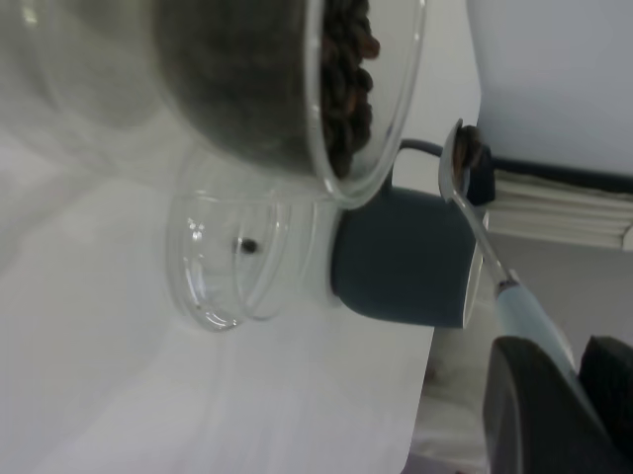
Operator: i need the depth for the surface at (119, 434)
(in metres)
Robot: approx. 0.222 metres
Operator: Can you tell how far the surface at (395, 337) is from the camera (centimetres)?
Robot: approx. 65.5 centimetres
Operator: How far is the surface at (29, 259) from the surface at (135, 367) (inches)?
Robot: approx. 2.7 inches
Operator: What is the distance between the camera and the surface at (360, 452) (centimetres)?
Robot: approx. 60.0 centimetres
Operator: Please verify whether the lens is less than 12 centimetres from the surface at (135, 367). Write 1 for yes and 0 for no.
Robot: 0
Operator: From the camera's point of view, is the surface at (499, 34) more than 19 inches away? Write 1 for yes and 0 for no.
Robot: 1
